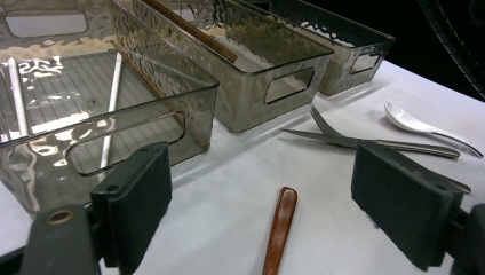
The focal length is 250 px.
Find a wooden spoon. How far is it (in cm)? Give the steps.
Pixel: (280, 226)
Opposite edges: (270, 229), (288, 233)
Size in the image = sqrt((288 - 270)^2 + (233 - 229)^2) = 18 px
True size: about 1.4 cm
Depth = focal length * true size / size in the image = 250 * 1.4 / 18 = 19.4 cm
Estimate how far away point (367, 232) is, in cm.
21.1
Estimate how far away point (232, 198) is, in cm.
21.5
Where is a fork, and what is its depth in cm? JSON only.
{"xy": [324, 126], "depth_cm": 29.8}
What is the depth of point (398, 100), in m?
0.41
